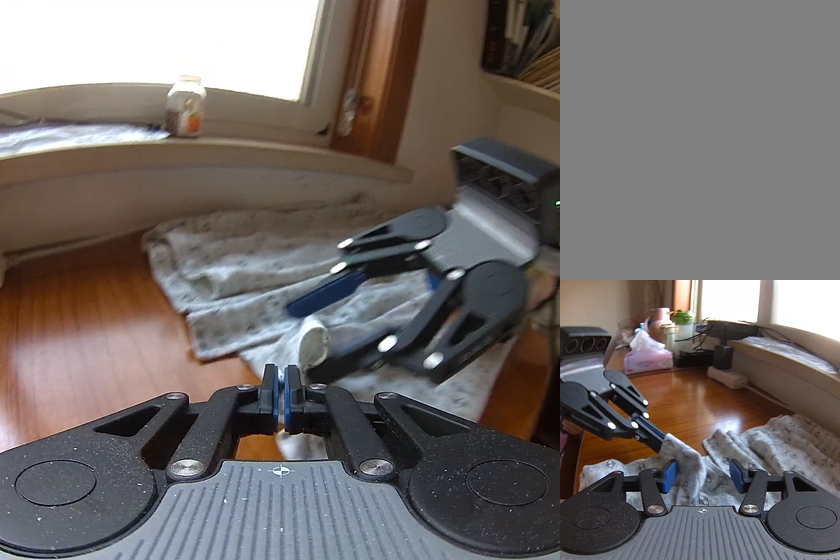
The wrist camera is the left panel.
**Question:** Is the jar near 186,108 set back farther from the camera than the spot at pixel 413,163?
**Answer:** Nope.

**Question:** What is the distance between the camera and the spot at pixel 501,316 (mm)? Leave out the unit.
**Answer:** 132

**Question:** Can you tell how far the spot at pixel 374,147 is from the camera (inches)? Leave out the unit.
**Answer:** 21

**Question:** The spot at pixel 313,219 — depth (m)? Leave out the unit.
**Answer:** 0.49

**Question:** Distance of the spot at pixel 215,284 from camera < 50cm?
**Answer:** Yep.

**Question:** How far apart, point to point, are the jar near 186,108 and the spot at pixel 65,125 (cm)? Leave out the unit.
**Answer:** 16

